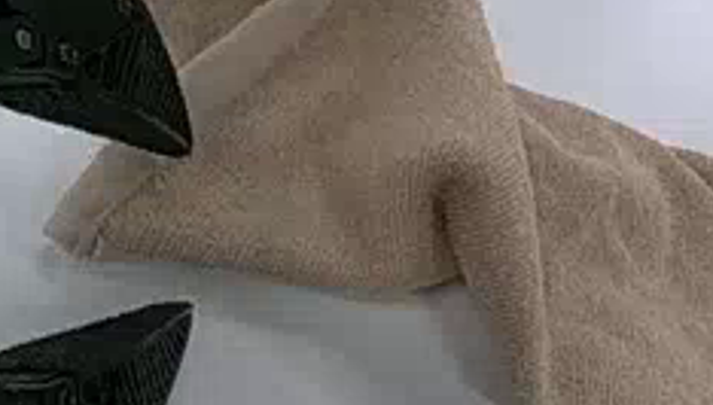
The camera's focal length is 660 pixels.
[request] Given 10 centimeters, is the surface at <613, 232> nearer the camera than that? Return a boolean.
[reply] False
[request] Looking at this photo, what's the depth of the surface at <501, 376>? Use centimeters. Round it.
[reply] About 26 centimeters.
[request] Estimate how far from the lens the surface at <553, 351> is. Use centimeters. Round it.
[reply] 25 centimeters or so.
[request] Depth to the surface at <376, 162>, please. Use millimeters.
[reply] 251 millimeters from the camera.
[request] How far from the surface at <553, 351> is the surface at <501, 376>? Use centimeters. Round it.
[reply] It's about 3 centimeters.
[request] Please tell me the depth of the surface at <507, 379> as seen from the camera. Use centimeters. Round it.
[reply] 26 centimeters, roughly.
